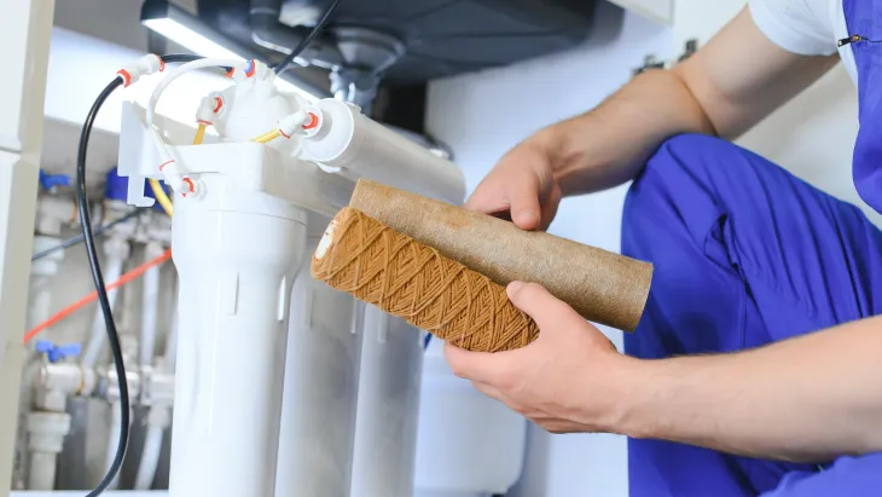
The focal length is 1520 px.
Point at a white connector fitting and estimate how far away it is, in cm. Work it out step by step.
Pixel: (45, 446)
Opposite edges: (39, 490), (51, 412)
Size in the image = sqrt((51 - 39)^2 + (490 - 412)^2) = 79 px
True size ≈ 8.0 cm
Distance = focal length * true size / size in the image = 1520 * 8.0 / 79 = 153.9 cm
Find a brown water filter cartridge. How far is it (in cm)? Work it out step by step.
Pixel: (517, 253)
Opposite edges: (353, 195), (645, 299)
Size in the image = sqrt((645 - 353)^2 + (299 - 195)^2) = 310 px
True size ≈ 23.8 cm
Distance = focal length * true size / size in the image = 1520 * 23.8 / 310 = 116.7 cm
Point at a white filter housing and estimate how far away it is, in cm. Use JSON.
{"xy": [230, 352], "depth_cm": 116.1}
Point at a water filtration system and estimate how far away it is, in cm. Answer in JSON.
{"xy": [261, 306], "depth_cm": 117.1}
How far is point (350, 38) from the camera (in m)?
1.663
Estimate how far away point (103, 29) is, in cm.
165.0
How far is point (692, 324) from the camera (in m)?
1.304
